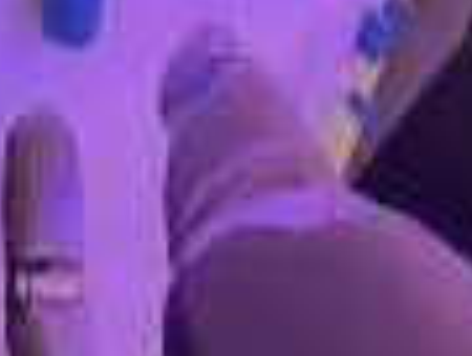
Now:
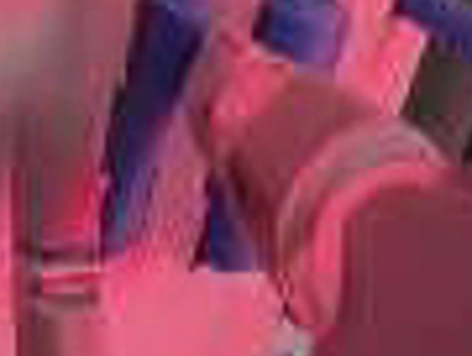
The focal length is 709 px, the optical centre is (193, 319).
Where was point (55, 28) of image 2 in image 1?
out of view
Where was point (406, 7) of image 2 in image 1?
out of view
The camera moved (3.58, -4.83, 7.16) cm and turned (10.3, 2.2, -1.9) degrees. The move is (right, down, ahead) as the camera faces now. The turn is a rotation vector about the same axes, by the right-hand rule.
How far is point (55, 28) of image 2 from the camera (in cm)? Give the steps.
In image 1: out of view, so can't triangulate
Depth ≈ 12.7 cm
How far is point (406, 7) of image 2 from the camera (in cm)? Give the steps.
In image 1: out of view, so can't triangulate
Depth ≈ 25.8 cm
